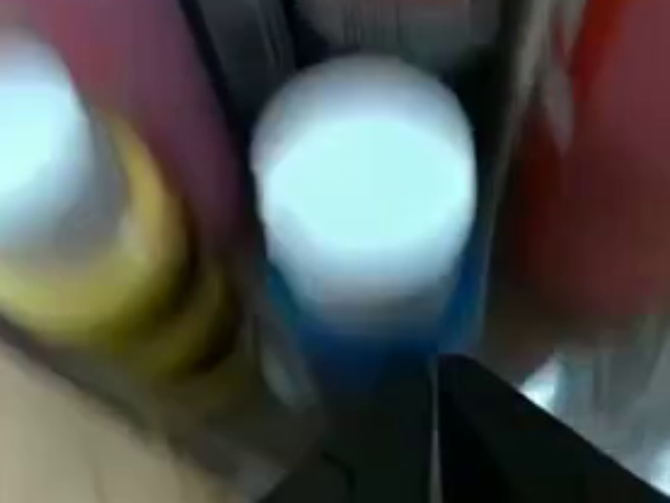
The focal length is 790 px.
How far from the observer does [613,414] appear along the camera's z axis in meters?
0.18

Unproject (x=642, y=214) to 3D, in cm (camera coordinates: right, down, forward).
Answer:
(5.8, -0.7, 14.5)

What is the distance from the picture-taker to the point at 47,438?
0.639 feet

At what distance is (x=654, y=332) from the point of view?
0.620 feet

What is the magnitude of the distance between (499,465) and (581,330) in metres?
0.12

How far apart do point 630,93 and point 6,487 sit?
0.17 meters

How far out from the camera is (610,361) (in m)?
0.19

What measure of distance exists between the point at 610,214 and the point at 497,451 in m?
0.09

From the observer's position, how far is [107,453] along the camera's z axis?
0.630ft

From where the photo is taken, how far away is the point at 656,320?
0.19 m

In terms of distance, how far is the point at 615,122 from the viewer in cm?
12.8

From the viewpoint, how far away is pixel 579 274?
17.5cm

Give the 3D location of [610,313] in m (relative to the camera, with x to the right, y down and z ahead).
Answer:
(0.066, 0.015, 0.187)

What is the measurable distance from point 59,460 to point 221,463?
4.0 centimetres
